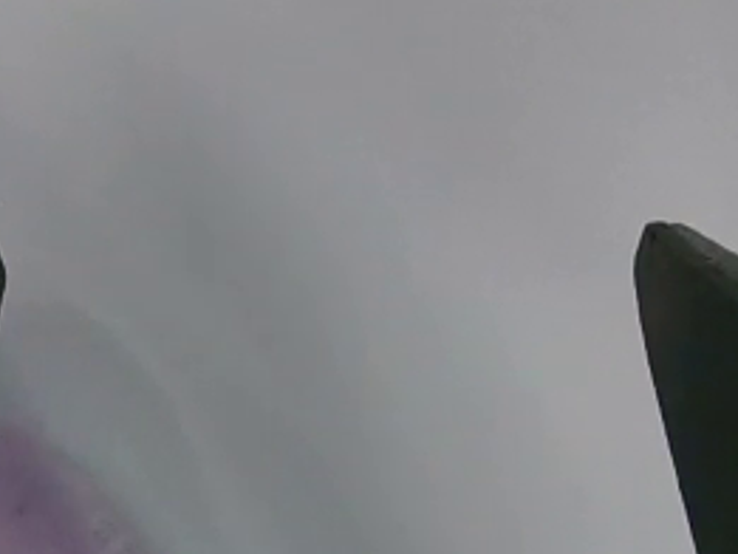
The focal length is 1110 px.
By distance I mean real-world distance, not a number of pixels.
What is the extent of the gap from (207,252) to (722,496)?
0.892 ft

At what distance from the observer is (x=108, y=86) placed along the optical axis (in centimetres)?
37.4

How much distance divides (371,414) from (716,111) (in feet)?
0.485

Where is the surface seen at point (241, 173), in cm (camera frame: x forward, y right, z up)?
(37.1, -4.3, 3.5)

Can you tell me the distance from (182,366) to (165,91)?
0.313 feet

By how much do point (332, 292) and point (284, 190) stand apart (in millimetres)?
37

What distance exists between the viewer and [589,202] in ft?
1.150

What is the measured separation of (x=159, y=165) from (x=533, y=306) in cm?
13.4

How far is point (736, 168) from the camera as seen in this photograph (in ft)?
1.115

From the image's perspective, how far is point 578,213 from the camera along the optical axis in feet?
1.154

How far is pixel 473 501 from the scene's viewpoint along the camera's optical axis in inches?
14.80

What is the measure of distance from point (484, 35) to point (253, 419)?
0.152m

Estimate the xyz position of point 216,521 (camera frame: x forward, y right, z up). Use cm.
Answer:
(39.6, -5.3, -8.4)

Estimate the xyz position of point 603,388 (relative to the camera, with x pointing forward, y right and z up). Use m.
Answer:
(0.361, 0.074, -0.034)

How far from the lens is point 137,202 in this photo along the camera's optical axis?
381 mm

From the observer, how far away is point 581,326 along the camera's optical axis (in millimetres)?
358

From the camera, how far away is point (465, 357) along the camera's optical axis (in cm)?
36.7

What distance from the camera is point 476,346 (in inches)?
14.41
